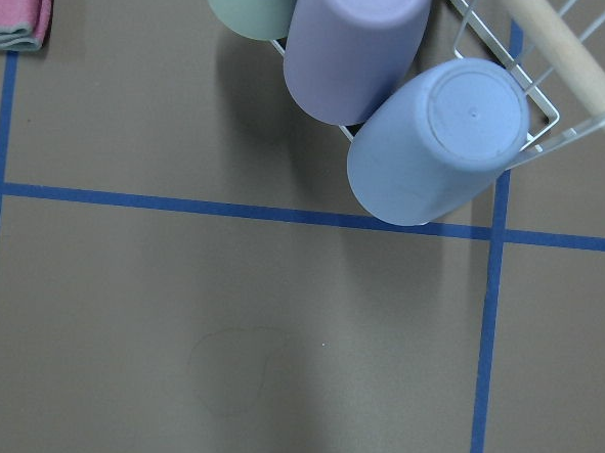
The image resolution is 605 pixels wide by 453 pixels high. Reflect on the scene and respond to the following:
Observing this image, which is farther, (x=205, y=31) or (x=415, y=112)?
(x=205, y=31)

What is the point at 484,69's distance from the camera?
0.681ft

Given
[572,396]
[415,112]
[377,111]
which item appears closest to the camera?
[415,112]

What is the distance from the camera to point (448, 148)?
0.676ft

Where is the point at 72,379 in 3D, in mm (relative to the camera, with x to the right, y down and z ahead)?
(-184, 123, 377)

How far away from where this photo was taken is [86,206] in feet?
1.245

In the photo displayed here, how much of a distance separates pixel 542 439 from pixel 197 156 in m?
0.345

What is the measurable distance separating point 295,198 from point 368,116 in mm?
110

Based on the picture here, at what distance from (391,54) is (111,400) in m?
0.330

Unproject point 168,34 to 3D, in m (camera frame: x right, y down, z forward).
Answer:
(-0.107, -0.153, 0.378)

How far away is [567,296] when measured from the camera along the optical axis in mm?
358

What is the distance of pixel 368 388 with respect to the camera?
36.5 centimetres

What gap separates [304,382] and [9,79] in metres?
0.341

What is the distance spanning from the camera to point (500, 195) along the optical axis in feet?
1.191

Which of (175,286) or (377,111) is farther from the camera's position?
(175,286)

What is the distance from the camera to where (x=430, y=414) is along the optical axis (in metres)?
0.362

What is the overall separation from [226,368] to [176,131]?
192 millimetres

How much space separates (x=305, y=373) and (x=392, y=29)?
25.9 centimetres

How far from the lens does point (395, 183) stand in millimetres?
237

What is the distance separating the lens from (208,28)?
376 millimetres

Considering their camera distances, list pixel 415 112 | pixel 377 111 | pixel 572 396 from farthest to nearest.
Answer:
1. pixel 572 396
2. pixel 377 111
3. pixel 415 112

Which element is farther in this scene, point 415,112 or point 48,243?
point 48,243

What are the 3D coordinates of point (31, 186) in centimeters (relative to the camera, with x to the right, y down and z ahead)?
(-21.8, -3.2, 38.2)
